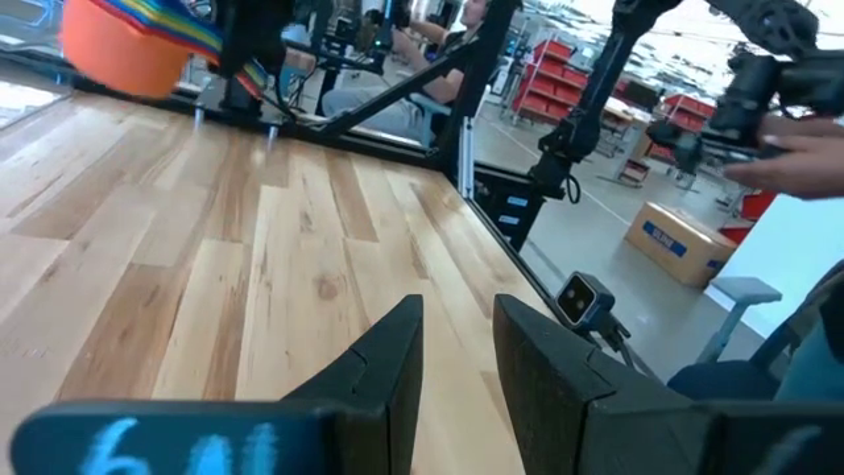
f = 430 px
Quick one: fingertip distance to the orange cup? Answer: Roughly 13.3 in.
